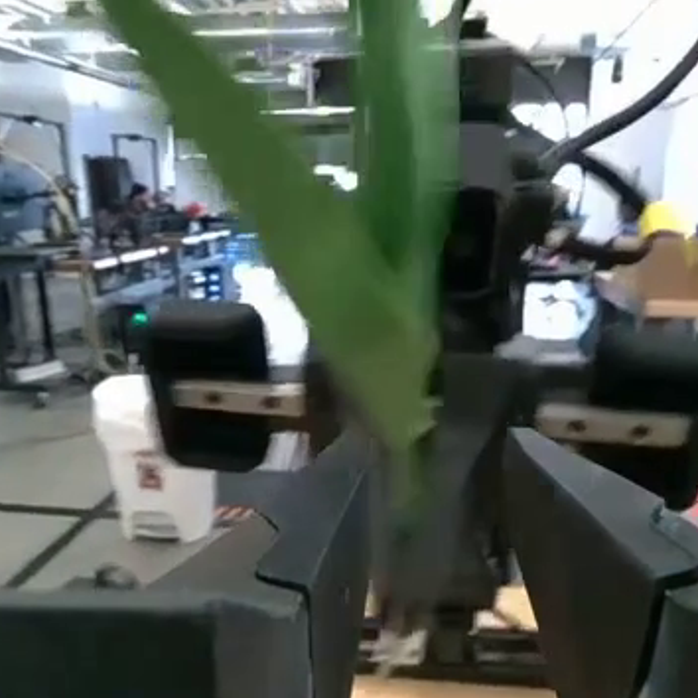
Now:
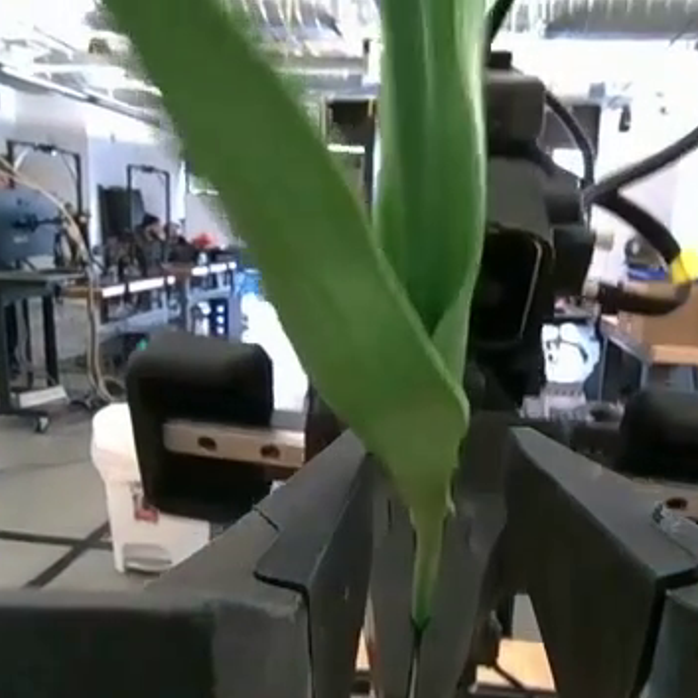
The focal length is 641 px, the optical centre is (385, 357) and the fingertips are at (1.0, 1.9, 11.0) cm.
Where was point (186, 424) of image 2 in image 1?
[191, 384]
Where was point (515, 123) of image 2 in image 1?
[487, 87]
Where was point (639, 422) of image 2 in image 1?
[604, 361]
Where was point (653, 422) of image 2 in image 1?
[615, 359]
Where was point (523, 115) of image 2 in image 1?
[494, 79]
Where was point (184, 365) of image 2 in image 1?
[188, 326]
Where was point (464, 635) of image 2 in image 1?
[460, 577]
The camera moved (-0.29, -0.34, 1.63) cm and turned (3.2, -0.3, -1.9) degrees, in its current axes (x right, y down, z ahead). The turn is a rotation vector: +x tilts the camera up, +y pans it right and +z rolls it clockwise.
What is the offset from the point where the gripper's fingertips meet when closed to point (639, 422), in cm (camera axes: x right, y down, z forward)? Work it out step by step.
In image 1: (604, 361)
Lens distortion: small
Corrected for the turn = (604, 361) rotated by (-3.2, 0.3, 1.9) degrees = (607, 404)
Shift in x = 607 - 639 = -32 px
Pixels from centre = 607 - 385 = 222 px
Depth = (focal length * move right - pixels from centre * move ahead) / shift = (641 * (-0.29) - 222 * 1.63) / (-32) = (-185.89 - 361.86) / (-32) = -547.75 / (-32) = 17.1 cm
Right of the camera = (x - centre x) * depth / focal length = (639 - 385) * 17.1 / 641 = 6.8 cm
Down from the camera = (y - centre y) * depth / focal length = (422 - 357) * 17.1 / 641 = 1.7 cm
From the fingertips = (right, down, depth) - fingertips = (6.8, 1.7, 17.1) - (1.0, 1.9, 11.0) = (5.8, -0.2, 6.1) cm
Between the fingers? no
